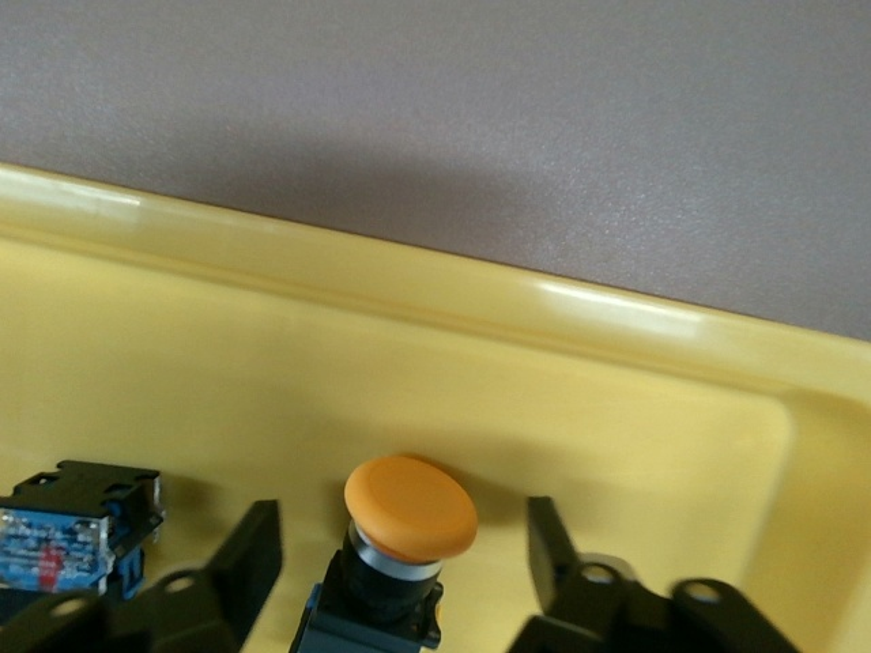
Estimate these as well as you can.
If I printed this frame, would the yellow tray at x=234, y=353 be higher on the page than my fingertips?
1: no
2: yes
2
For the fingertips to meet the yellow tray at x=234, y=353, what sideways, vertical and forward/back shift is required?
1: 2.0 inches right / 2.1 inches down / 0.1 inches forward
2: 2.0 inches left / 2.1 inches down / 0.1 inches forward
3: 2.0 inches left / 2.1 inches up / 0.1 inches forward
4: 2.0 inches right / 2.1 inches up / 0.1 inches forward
3
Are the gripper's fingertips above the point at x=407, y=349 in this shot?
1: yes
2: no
2
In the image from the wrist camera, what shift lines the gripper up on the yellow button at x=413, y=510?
0.1 inches right / 0.5 inches up
